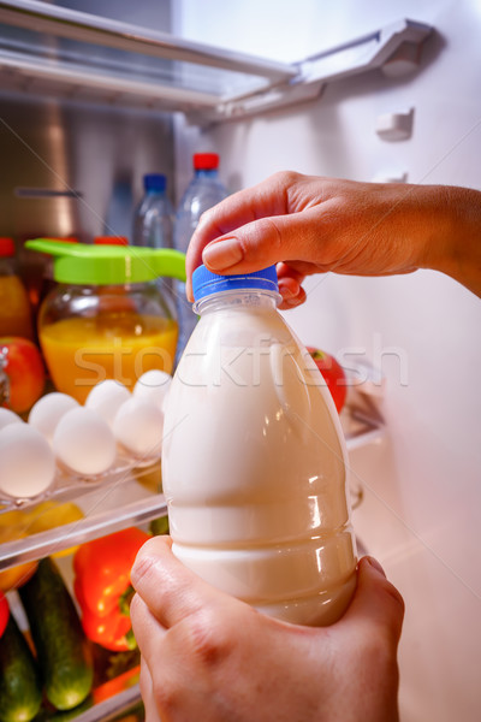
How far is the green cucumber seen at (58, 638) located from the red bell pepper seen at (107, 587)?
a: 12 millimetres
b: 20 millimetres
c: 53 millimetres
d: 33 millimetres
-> c
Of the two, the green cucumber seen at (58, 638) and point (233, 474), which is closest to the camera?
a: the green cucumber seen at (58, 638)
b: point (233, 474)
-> b
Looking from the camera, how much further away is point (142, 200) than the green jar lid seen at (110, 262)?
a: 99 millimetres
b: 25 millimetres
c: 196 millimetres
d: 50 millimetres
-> c
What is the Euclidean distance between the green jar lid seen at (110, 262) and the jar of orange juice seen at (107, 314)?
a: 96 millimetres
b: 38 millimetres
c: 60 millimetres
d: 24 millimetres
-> c
